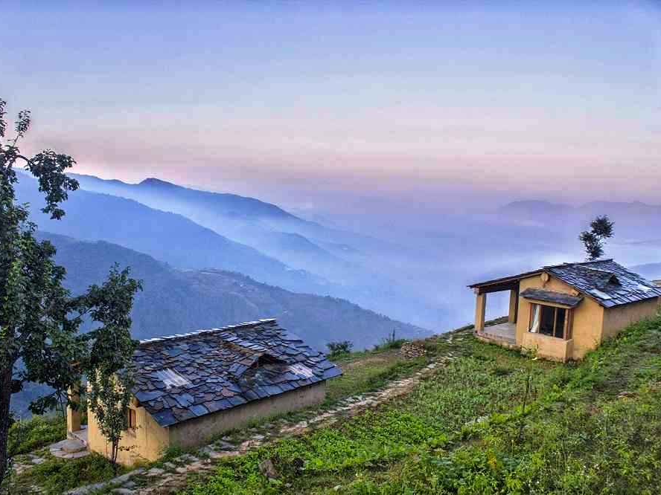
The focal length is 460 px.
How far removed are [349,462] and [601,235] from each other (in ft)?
130

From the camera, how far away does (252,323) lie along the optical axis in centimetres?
1948

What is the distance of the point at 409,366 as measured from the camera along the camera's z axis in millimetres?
20972

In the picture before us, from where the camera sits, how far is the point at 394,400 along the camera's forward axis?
53.2 ft

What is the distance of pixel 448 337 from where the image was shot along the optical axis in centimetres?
2599

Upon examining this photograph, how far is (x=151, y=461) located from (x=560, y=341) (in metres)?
16.6

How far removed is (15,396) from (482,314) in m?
69.9

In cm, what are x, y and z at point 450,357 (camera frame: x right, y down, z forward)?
(568, 523, 2166)

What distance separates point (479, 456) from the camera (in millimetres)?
8104

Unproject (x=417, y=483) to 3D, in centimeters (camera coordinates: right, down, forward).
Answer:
(145, 392, 757)

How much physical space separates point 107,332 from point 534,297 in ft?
58.2

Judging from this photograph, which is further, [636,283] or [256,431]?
[636,283]

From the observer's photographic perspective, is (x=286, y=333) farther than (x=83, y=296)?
Yes

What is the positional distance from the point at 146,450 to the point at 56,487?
2.65m

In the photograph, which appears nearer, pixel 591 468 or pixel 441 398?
pixel 591 468

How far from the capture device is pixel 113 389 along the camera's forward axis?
41.1 ft

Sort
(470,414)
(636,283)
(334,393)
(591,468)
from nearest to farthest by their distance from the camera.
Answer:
(591,468)
(470,414)
(334,393)
(636,283)

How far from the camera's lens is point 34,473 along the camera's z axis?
14452 mm

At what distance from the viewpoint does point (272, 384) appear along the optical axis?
15.9 m

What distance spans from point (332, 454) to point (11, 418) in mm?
7253

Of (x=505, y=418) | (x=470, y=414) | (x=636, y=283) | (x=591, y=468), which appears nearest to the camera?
(x=591, y=468)

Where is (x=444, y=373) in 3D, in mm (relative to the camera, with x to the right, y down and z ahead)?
(4788, 5299, 19216)

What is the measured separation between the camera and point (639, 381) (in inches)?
493
